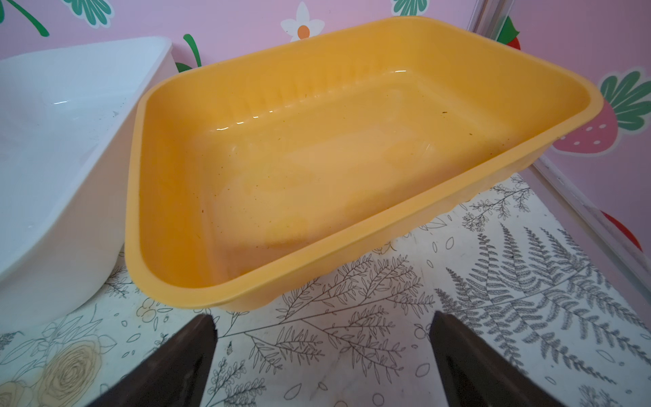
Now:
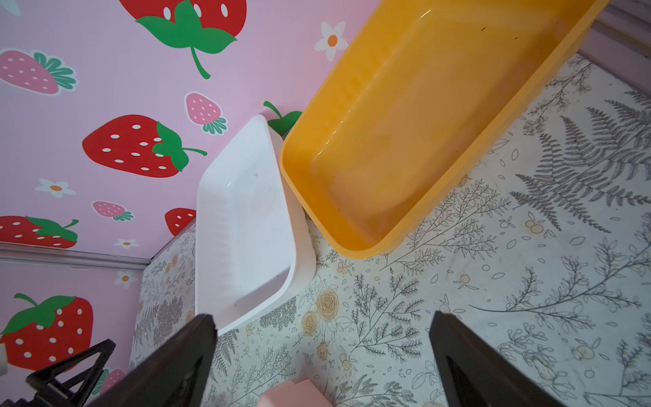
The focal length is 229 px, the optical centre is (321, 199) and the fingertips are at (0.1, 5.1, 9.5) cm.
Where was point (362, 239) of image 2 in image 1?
[204, 270]
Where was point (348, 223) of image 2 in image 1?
[201, 236]
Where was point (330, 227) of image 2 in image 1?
[152, 227]
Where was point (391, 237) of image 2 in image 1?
[248, 285]
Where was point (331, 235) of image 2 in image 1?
[140, 240]
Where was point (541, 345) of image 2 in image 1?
out of view
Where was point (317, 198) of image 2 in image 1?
[173, 179]
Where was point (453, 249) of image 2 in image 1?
[341, 345]
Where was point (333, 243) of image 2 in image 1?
[134, 256]
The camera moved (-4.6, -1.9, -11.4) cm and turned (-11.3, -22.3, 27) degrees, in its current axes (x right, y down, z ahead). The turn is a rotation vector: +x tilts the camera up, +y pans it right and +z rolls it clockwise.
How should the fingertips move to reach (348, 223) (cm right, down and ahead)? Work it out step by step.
Same point in image 1: (201, 236)
Lens distortion: small
Corrected for the turn = (201, 236) rotated by (11.3, 22.3, -27) degrees = (314, 215)
Parallax in x = 314 - 348 = -34 px
Pixels from centre = 314 - 321 = -7 px
Depth = (focal length · move right - pixels from centre · move ahead) / parallax = (229 · (-4.6) - (-7) · (-11.4)) / (-34) = (-1053.4 - 79.8) / (-34) = -1133.2 / (-34) = 33.3 cm
Right of the camera ≈ 4.0 cm
Down from the camera ≈ 3.2 cm
From the fingertips = (right, down, depth) - fingertips = (4.0, 3.2, 33.3) - (0.1, 5.1, 9.5) = (3.9, -1.9, 23.8) cm
Between the fingers? no
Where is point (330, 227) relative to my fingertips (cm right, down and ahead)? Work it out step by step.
Same point in image 1: (152, 227)
Lens distortion: small
Corrected for the turn = (152, 227) rotated by (11.3, 22.3, -27) degrees = (278, 224)
Parallax in x = 278 - 330 = -52 px
Pixels from centre = 278 - 321 = -43 px
Depth = (focal length · move right - pixels from centre · move ahead) / parallax = (229 · (-4.6) - (-43) · (-11.4)) / (-52) = (-1053.4 - 490.2) / (-52) = -1543.6 / (-52) = 29.7 cm
Right of the camera ≈ 1.2 cm
Down from the camera ≈ 3.3 cm
From the fingertips = (right, down, depth) - fingertips = (1.2, 3.3, 29.7) - (0.1, 5.1, 9.5) = (1.1, -1.8, 20.2) cm
Between the fingers? no
